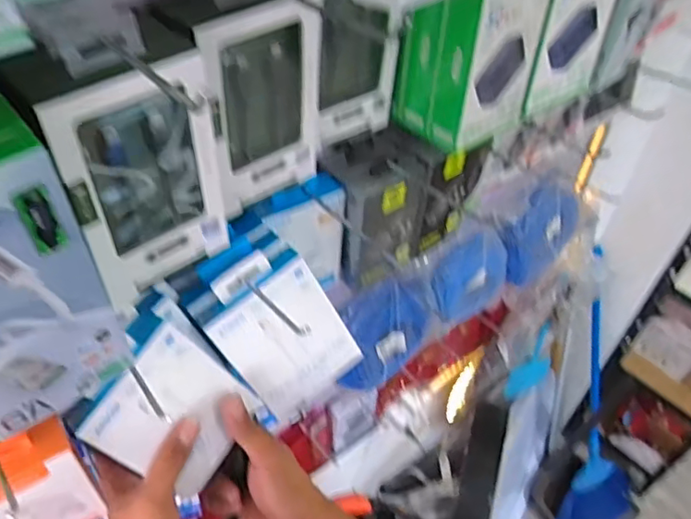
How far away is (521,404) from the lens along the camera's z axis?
179.4cm

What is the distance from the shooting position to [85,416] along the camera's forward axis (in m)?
0.400

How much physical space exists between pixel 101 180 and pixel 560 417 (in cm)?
175.4

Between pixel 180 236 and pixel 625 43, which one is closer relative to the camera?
pixel 180 236

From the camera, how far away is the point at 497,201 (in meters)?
0.848

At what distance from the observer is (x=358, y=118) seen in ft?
1.828

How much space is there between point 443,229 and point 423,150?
0.442 feet

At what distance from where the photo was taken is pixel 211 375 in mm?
469

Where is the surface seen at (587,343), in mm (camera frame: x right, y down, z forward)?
(653, 228, 1621)

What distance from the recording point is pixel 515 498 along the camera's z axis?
5.801ft

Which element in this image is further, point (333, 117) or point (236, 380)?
point (333, 117)

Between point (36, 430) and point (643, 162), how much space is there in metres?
1.223

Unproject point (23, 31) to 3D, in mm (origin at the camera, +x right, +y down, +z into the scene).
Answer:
(-124, -87, 222)

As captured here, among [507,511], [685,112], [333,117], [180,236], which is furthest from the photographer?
[507,511]

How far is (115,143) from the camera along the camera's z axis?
0.344 meters

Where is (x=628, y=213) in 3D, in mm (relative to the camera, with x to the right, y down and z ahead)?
(619, -101, 1328)

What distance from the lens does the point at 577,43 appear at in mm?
575

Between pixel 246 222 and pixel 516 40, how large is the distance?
0.922 feet

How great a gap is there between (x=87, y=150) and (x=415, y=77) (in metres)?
0.319

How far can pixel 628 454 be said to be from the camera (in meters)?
1.803

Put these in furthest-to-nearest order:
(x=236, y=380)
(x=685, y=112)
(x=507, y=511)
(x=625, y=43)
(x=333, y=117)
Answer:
(x=507, y=511)
(x=685, y=112)
(x=625, y=43)
(x=333, y=117)
(x=236, y=380)

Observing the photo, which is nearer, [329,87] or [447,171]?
[329,87]

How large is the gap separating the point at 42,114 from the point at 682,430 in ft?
6.361
